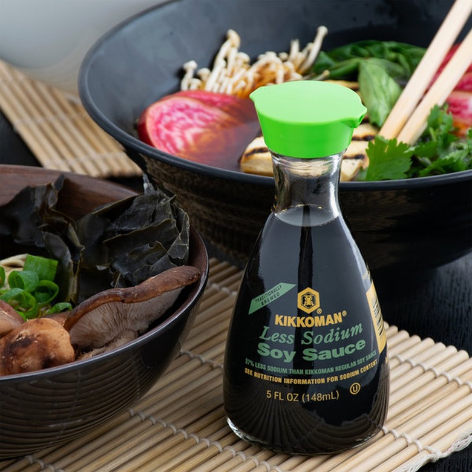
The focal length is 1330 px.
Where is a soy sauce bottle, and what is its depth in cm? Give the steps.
Pixel: (305, 292)
Endpoints: (305, 452), (308, 80)
Apparent size = sqrt((308 - 305)^2 + (452 - 80)^2) = 372 px
True size ≈ 13.6 cm
Distance = focal length * true size / apparent size = 1330 * 13.6 / 372 = 48.6 cm
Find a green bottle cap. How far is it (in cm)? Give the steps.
Pixel: (307, 117)
Endpoints: (258, 114), (360, 119)
Apparent size = sqrt((360 - 258)^2 + (119 - 114)^2) = 102 px
True size ≈ 3.6 cm
Distance = focal length * true size / apparent size = 1330 * 3.6 / 102 = 46.9 cm
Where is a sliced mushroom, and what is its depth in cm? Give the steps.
Pixel: (127, 309)
Endpoints: (70, 337), (199, 273)
Apparent size = sqrt((199 - 70)^2 + (337 - 273)^2) = 144 px
True size ≈ 5.4 cm
Distance = focal length * true size / apparent size = 1330 * 5.4 / 144 = 49.9 cm
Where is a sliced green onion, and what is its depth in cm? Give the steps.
Pixel: (41, 267)
Endpoints: (25, 260), (55, 272)
Apparent size = sqrt((55 - 25)^2 + (272 - 260)^2) = 32 px
True size ≈ 1.4 cm
Distance = focal length * true size / apparent size = 1330 * 1.4 / 32 = 58.2 cm
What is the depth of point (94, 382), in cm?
47.7
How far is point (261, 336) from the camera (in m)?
0.487
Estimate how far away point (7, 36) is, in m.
0.735
